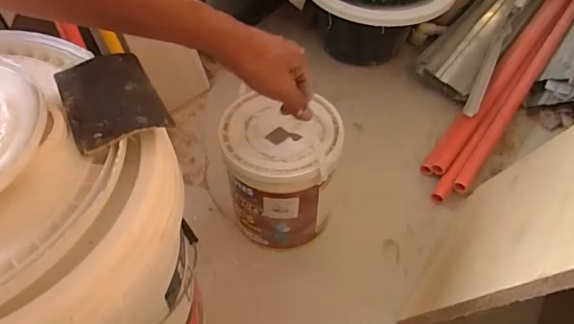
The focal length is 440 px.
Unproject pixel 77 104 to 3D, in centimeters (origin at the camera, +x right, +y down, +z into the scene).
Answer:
(-17.3, -4.8, 36.4)

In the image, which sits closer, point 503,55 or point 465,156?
point 465,156

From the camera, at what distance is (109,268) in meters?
0.307

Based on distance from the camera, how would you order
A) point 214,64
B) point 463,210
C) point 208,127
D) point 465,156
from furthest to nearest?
point 214,64 → point 208,127 → point 465,156 → point 463,210

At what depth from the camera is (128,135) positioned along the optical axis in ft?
1.118

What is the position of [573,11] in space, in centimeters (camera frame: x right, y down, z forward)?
(68.3, -35.8, 106.1)

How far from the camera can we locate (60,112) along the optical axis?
359 mm

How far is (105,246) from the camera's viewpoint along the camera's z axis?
0.998 ft

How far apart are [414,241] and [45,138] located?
0.610 m

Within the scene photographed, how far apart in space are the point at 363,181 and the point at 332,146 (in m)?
0.275

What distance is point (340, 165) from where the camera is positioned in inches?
34.75

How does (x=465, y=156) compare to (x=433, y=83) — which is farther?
(x=433, y=83)

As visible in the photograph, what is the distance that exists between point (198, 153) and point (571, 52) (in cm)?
81.4

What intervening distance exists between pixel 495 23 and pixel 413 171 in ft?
1.534

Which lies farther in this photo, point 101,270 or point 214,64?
point 214,64

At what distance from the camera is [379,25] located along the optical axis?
80.3 cm

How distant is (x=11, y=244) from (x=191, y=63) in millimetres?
721

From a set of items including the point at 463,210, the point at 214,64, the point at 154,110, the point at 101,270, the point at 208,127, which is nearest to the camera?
the point at 101,270

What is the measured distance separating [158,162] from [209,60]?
691 millimetres

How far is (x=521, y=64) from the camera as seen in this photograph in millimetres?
963

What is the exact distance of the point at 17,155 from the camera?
30.8 cm

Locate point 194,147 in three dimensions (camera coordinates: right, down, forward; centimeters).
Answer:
(-18.4, -2.8, 88.0)

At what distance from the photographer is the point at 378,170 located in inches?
33.85
